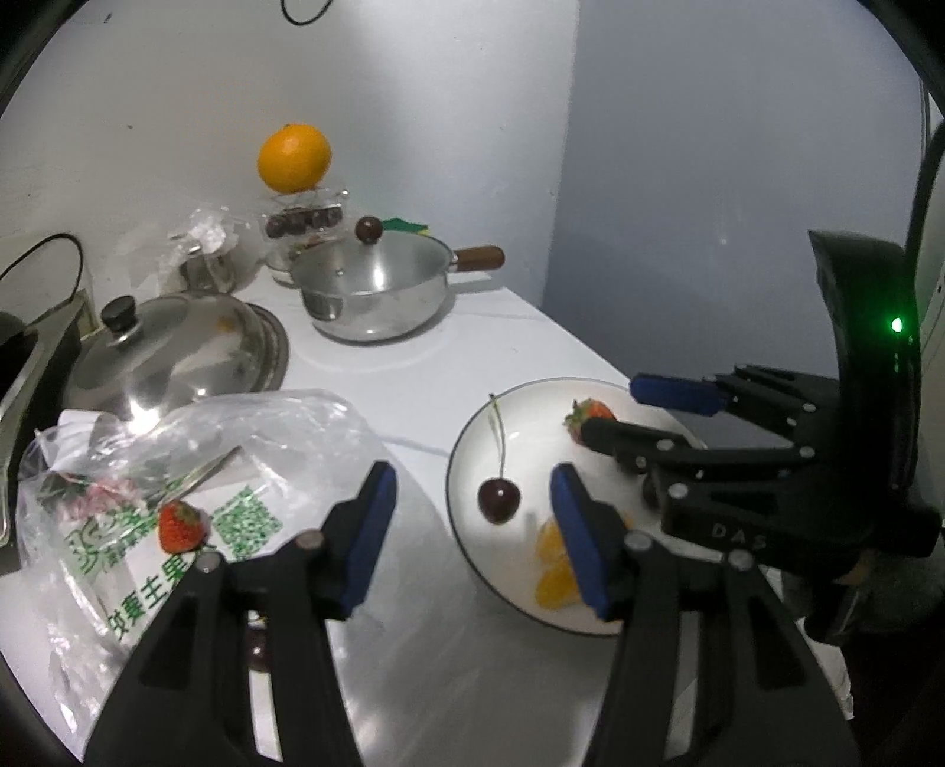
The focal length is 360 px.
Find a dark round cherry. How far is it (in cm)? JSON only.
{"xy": [500, 496], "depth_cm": 19.4}
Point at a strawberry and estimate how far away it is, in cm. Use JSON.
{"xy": [182, 531], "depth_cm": 15.7}
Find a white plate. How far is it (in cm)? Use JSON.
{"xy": [500, 552], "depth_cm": 18.7}
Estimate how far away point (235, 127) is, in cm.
35.0
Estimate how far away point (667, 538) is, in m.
0.194
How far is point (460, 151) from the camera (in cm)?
57.6
